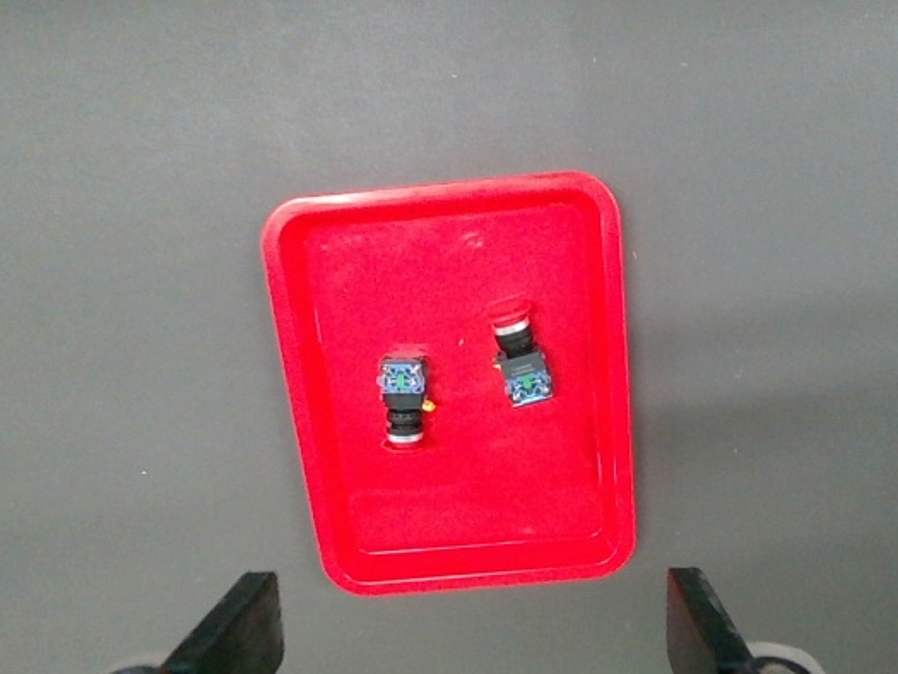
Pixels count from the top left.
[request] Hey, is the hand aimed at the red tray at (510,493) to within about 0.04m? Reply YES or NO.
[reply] NO
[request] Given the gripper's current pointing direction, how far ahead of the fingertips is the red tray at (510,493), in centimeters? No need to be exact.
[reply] Roughly 40cm ahead of the tips.
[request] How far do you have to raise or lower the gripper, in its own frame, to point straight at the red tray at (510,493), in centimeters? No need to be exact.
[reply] Move 8cm down.
